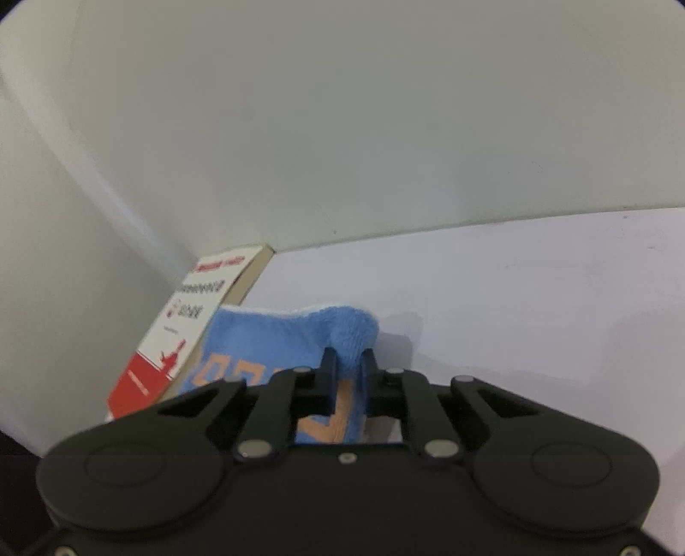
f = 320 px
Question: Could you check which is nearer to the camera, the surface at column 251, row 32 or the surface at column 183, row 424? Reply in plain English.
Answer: The surface at column 183, row 424 is the nearer one.

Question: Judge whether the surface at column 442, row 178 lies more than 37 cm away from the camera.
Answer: No.

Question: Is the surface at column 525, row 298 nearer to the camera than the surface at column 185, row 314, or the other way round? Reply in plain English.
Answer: Should be the surface at column 525, row 298.

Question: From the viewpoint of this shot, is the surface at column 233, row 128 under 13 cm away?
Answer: No.

